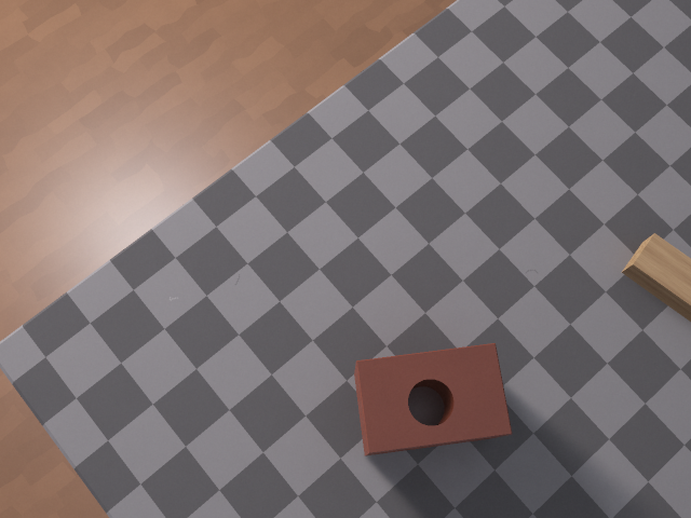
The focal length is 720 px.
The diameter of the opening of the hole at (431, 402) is 21 mm.
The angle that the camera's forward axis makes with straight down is 16°.
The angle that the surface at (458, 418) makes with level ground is 1°.
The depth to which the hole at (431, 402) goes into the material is 32 mm.
